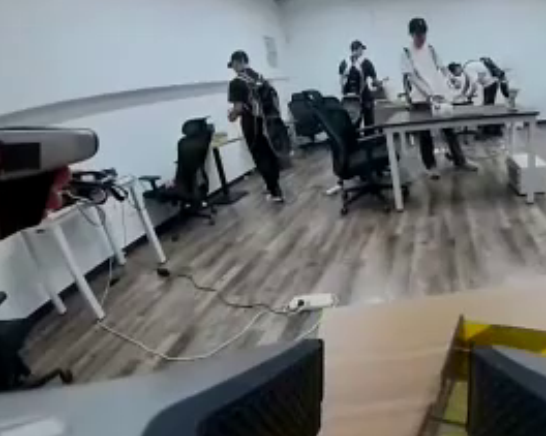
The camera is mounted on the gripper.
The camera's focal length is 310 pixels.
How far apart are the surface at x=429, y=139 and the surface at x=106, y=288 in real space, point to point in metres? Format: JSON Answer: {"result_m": 3.42}
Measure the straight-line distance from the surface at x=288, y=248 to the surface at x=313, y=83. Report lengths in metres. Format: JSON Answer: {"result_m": 4.53}
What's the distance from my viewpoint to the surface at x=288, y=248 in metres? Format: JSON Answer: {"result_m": 2.53}
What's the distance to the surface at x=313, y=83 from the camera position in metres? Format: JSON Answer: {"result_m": 5.95}
